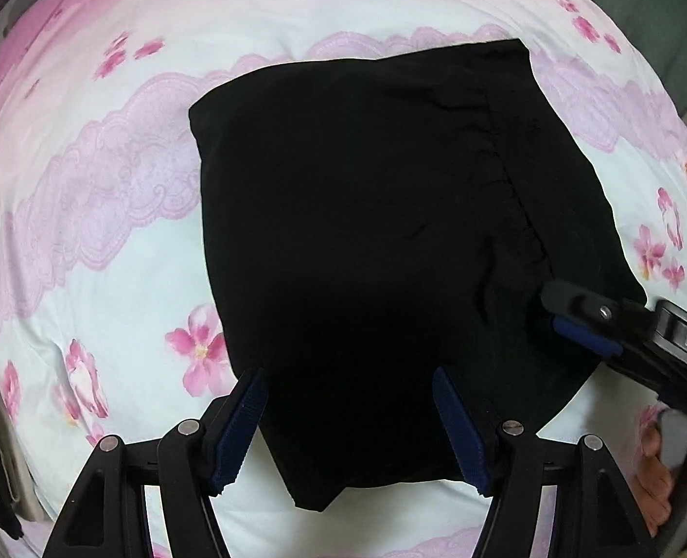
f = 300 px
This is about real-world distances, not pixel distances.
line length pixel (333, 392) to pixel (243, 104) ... 0.17 m.
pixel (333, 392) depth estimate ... 0.14 m.
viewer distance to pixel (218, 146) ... 0.15 m.
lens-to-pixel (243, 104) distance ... 0.15 m.
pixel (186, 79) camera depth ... 0.17 m.
